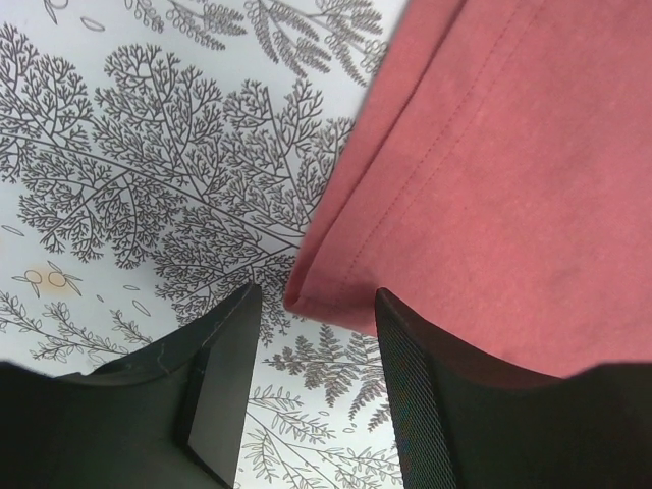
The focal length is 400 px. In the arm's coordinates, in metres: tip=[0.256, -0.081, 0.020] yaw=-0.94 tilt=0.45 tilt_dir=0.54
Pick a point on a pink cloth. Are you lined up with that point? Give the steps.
Pink cloth: pixel (487, 198)
Where the gripper would land: (314, 290)
Error right in the picture ~ 0.060 m
Error up in the picture ~ 0.037 m
Picture right, in the arm's axes = (cos(yaw), sin(yaw)) = (cos(-0.94), sin(-0.94)) = (0.590, -0.808)
Picture up, in the arm's axes = (-sin(yaw), cos(yaw)) = (0.808, 0.590)
Move = error right * picture right + error up * picture up = 0.060 * (0.590, -0.808) + 0.037 * (0.808, 0.590) = (0.065, -0.027) m
Goal = tip + move = (0.256, -0.081) + (0.065, -0.027) = (0.321, -0.108) m
Length of the move = sqrt(0.065**2 + (-0.027)**2) = 0.070 m
Lined up (within 0.02 m)? 0.070 >= 0.02, so no
